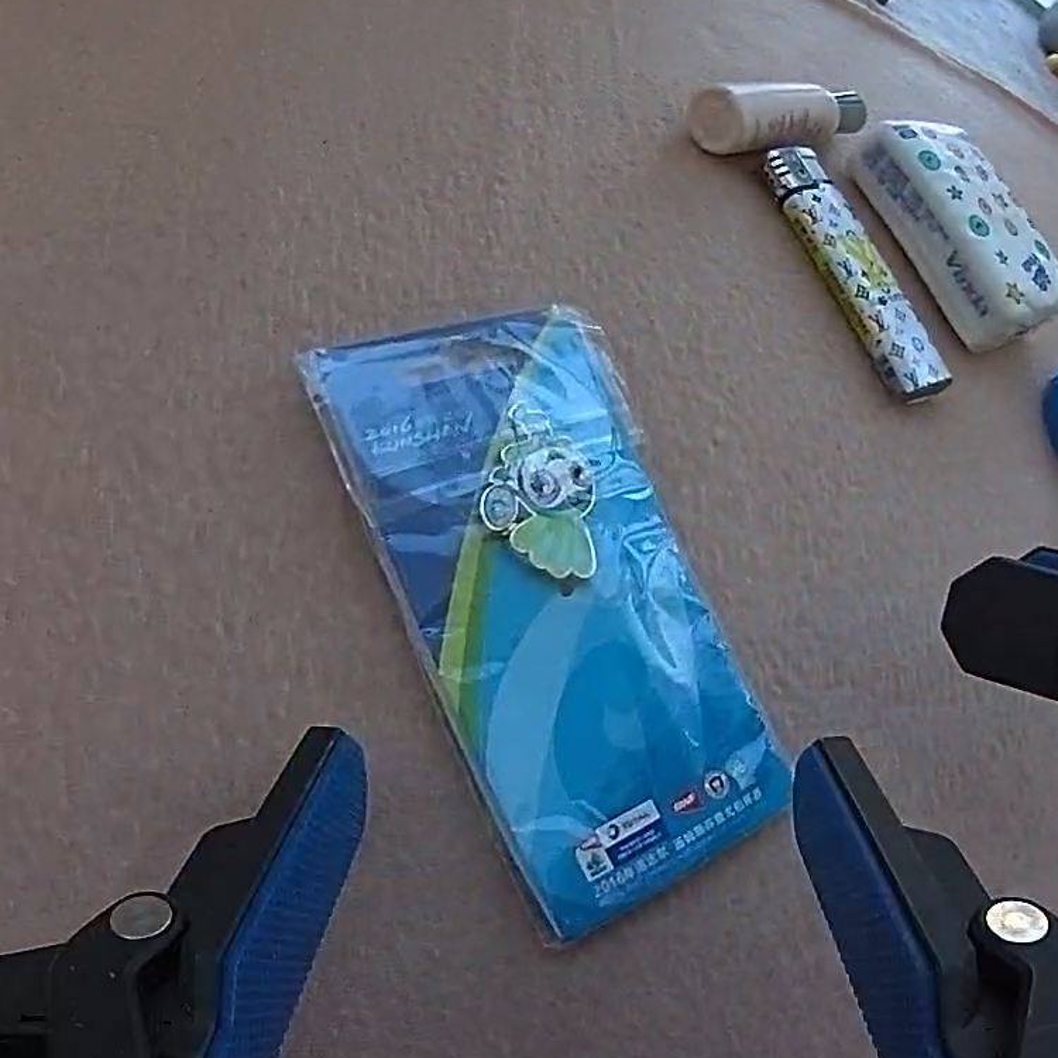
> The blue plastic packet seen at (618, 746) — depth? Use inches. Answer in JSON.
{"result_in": 5.7}
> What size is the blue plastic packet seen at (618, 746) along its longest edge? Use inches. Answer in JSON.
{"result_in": 4.3}
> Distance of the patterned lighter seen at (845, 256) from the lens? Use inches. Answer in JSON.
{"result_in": 8.7}
